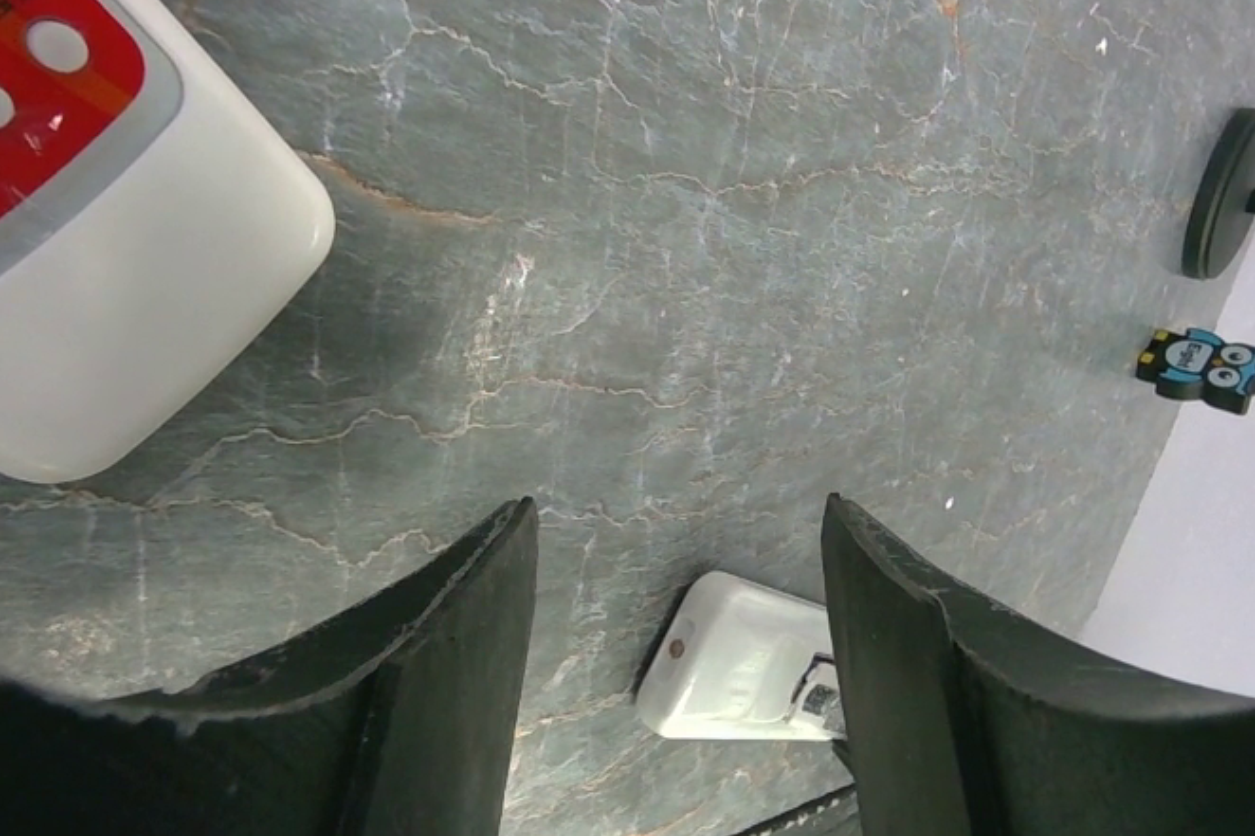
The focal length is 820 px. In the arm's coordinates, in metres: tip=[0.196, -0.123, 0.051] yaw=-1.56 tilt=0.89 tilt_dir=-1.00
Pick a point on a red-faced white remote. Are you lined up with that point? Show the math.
Red-faced white remote: at (107, 211)
Spot straight below the gripper: (531, 439)
Error right in the picture ≈ -0.068 m
Error up in the picture ≈ 0.063 m
Picture right, in the arm's axes = (cos(yaw), sin(yaw)) = (cos(-1.56), sin(-1.56)) = (0.011, -1.000)
Picture up, in the arm's axes = (-sin(yaw), cos(yaw)) = (1.000, 0.011)
Move = error right · picture right + error up · picture up = -0.068 · (0.011, -1.000) + 0.063 · (1.000, 0.011) = (0.062, 0.069) m
Goal = tip + move = (0.196, -0.123) + (0.062, 0.069) = (0.258, -0.054) m
Length of the move = √(0.062² + 0.069²) = 0.093 m
Lined up (within 0.02 m)? 0.093 ≥ 0.02, so no
